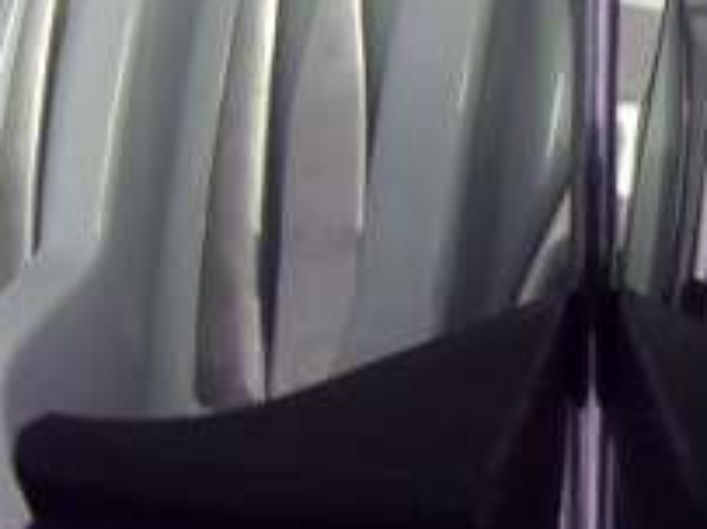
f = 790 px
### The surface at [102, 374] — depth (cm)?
14.4 cm.

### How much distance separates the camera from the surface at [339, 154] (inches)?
5.6 in.

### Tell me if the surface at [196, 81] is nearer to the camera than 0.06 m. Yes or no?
No.

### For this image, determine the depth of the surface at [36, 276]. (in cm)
13.9 cm.

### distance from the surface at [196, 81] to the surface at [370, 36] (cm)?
3.5 cm.

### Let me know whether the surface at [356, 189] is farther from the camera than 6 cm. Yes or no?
Yes.

